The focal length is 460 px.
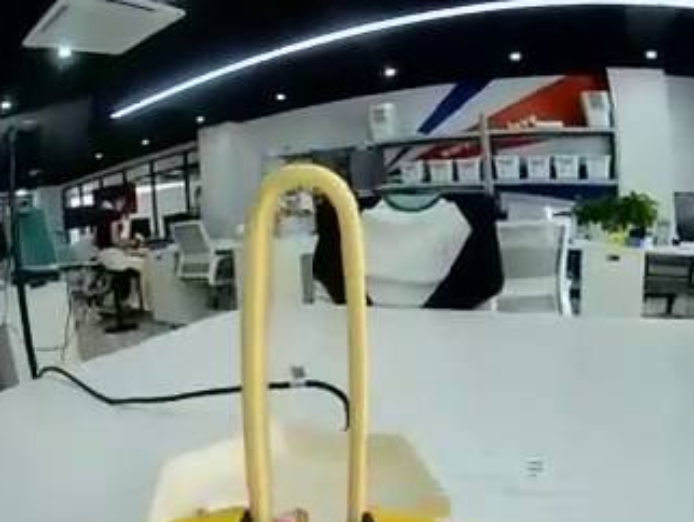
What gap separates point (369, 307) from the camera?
1047 mm

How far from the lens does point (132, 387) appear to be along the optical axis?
0.566 m

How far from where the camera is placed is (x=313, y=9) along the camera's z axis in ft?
11.673

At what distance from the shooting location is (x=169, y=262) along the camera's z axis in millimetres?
3933

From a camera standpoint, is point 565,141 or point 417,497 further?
point 565,141

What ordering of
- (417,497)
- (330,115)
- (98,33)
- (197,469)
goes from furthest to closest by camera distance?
(330,115) → (98,33) → (197,469) → (417,497)

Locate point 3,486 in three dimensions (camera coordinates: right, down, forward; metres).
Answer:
(-0.316, 0.202, 0.291)

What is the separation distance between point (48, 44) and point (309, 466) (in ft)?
11.911

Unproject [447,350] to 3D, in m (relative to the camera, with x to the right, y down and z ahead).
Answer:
(0.154, 0.134, 0.674)

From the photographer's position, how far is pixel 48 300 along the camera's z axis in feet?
5.587

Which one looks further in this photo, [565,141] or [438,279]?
[565,141]

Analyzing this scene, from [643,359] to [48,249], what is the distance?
1960 millimetres

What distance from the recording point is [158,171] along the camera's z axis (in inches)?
217.79

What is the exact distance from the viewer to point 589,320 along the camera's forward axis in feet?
2.605

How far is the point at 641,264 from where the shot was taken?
85.20 inches

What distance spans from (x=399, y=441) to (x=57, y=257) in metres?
1.770

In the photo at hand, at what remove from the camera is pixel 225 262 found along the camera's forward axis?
3736mm

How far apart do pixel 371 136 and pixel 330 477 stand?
5264 mm

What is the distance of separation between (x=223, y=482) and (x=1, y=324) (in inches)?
76.50

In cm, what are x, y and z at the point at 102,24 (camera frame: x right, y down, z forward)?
(-166.7, -173.7, 257.0)

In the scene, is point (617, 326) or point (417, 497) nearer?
point (417, 497)

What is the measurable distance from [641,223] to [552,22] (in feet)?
8.076

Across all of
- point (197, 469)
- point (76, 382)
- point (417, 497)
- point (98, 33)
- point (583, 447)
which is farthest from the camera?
point (98, 33)
